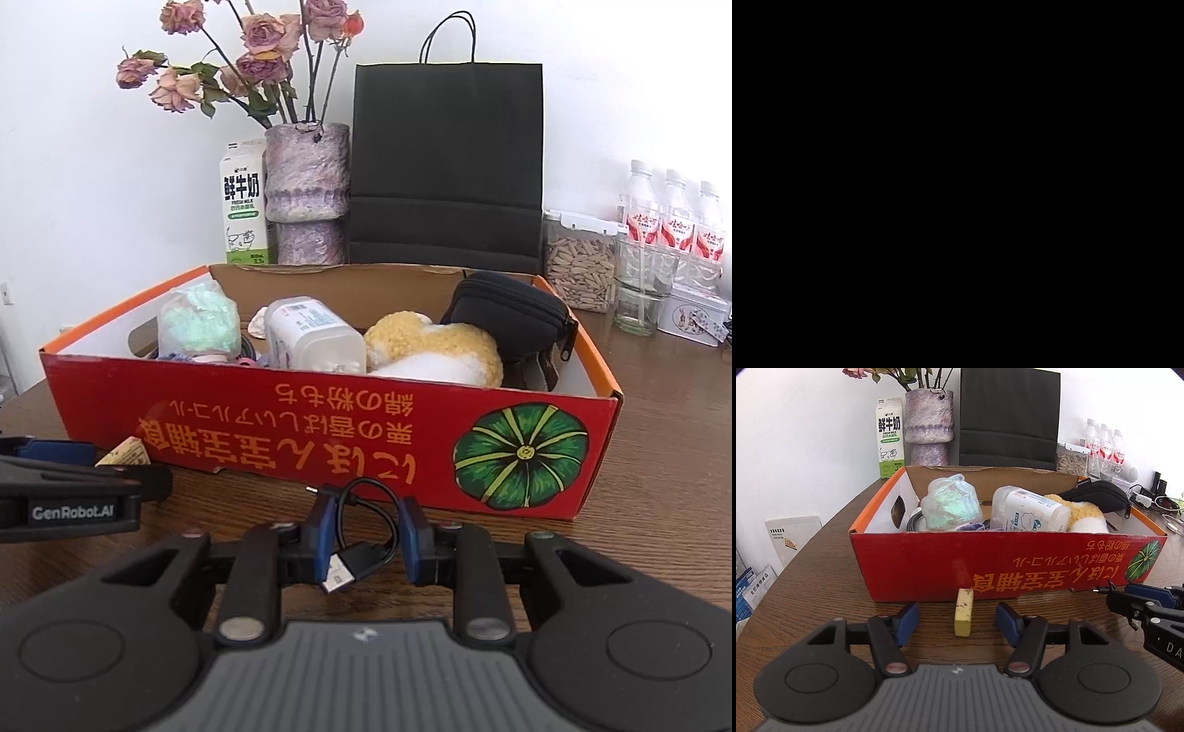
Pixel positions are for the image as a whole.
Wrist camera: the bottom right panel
Prompt: Jaw opening for the small yellow block at pixel x=963, y=614?
Response: ~0.012 m

Prompt: Guess the length of the small yellow block at pixel x=963, y=614.
Response: ~0.037 m

Prompt: How far are the red cardboard box at pixel x=987, y=560 and the small yellow block at pixel x=963, y=614 from each other?
Response: ~0.042 m

Prompt: Need depth of the purple vase at pixel x=929, y=424 from the camera.
Response: ~0.429 m

